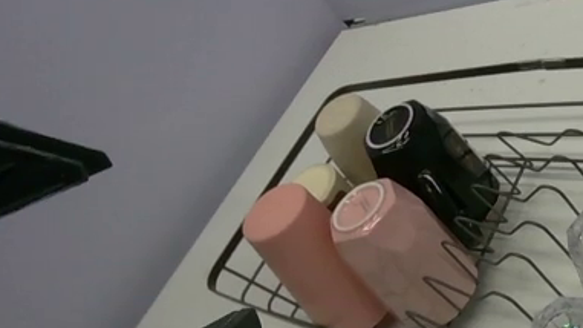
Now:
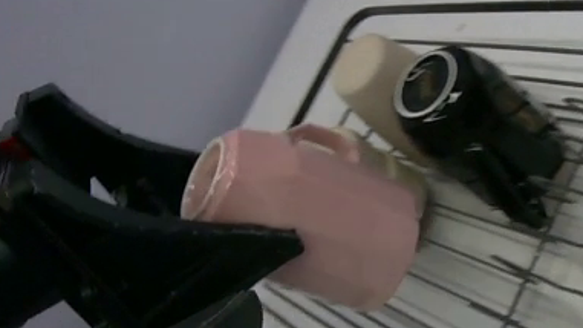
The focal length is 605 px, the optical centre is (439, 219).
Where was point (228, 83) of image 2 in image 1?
[211, 171]
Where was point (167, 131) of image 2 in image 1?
[151, 207]
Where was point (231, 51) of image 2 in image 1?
[216, 144]
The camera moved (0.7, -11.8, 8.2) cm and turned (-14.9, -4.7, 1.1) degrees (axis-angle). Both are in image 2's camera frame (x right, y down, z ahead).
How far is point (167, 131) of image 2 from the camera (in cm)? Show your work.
Same point in image 1: (151, 207)
Lens distortion: small
With the camera's turn undone = (151, 207) rotated by (14.9, 4.7, -1.1) degrees = (199, 54)
Shift in y = 54 − 131 = -77 px
Pixels from centre = 54 − 219 = -165 px
Depth = (focal length × move down − pixels from centre × move ahead) ÷ shift = (605 × (-11.8) − (-165) × 8.2) ÷ (-77) = (-7139 − (-1353)) ÷ (-77) = -5786 ÷ (-77) = 75.1 cm
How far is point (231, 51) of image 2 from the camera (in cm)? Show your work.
Same point in image 1: (216, 144)
Lens distortion: small
With the camera's turn undone = (216, 144) rotated by (14.9, 4.7, -1.1) degrees = (255, -16)
Shift in y = -16 − 51 = -67 px
Pixels from centre = -16 − 219 = -235 px
Depth = (focal length × move down − pixels from centre × move ahead) ÷ shift = (605 × (-11.8) − (-235) × 8.2) ÷ (-67) = (-7139 − (-1927)) ÷ (-67) = -5212 ÷ (-67) = 77.8 cm
